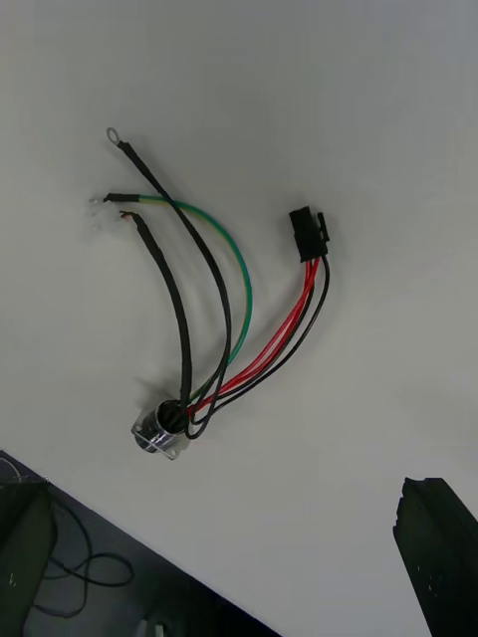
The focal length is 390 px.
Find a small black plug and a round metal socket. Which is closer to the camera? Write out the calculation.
Small black plug: at (309, 235), depth ≈ 18.3 cm
Round metal socket: at (160, 436), depth ≈ 22.0 cm
Depths: 18.3 < 22.0
Closer: small black plug
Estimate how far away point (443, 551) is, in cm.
8.2
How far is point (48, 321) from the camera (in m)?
0.233
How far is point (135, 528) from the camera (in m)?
0.277
